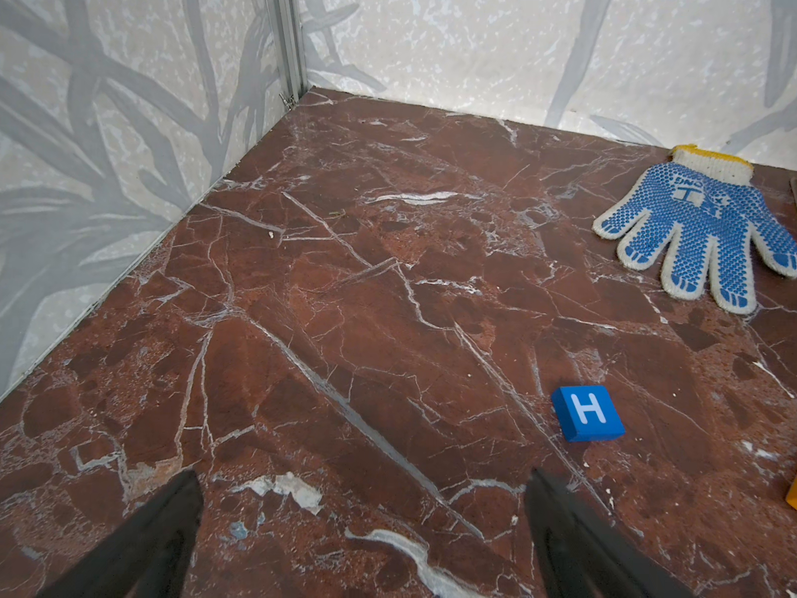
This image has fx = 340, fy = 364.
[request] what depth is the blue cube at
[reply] 0.209 m
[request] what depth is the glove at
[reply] 0.334 m
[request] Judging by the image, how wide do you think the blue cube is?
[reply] 0.035 m
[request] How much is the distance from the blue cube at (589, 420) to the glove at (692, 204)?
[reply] 0.277 m
